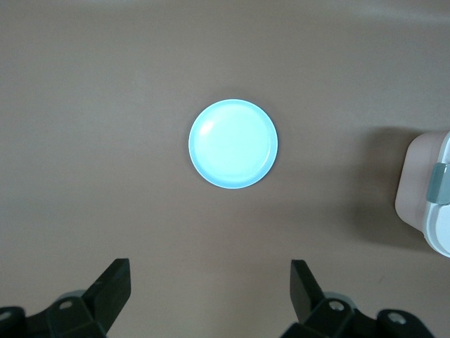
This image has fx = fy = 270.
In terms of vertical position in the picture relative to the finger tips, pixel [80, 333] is further down.
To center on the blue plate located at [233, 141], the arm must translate right.
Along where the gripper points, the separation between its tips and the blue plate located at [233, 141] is 42.6 cm.
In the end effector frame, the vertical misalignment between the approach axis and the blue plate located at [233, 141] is 9.1 cm up.
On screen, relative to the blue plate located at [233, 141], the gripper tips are lower.
